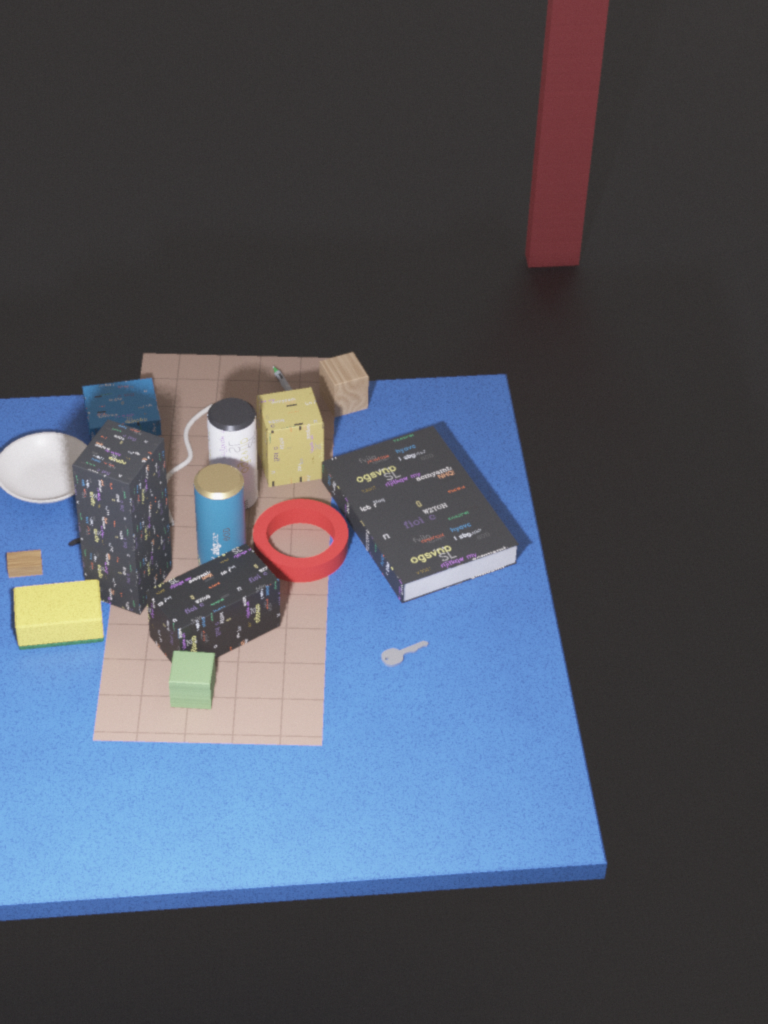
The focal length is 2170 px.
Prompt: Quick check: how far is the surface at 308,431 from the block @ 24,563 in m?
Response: 0.3

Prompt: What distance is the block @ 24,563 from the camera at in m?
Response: 2.4

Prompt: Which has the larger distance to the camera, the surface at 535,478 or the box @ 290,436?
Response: surface at 535,478

